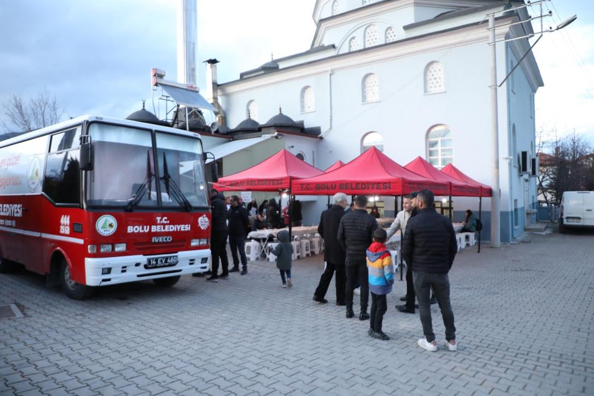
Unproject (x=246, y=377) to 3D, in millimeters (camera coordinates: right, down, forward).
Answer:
(-505, 1793, 4278)

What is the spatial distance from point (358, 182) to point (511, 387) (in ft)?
24.0

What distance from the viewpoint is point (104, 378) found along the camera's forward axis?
4223 mm

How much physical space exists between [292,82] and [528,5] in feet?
48.3

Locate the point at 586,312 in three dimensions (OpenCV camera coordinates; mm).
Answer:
(4752, 1880, 7048)

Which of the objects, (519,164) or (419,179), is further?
(519,164)

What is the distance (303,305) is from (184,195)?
289 centimetres

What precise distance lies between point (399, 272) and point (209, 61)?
1006 inches

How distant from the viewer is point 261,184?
1263cm

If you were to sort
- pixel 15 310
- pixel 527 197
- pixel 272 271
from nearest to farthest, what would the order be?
pixel 15 310 < pixel 272 271 < pixel 527 197

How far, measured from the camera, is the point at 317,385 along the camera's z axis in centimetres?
413

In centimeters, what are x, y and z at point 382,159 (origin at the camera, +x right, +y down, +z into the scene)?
(240, -107, 1205)

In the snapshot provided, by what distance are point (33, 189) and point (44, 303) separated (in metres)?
2.29

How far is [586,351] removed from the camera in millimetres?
5169

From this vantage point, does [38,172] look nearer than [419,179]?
Yes

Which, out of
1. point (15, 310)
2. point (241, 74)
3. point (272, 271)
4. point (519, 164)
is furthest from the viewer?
point (241, 74)

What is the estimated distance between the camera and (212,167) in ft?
27.2

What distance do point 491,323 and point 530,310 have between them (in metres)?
1.39

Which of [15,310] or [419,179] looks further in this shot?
[419,179]

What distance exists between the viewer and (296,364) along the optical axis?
15.2ft

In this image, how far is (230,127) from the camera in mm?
30629

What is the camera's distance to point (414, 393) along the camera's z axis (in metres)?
3.95

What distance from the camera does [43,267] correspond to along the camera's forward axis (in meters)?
7.77
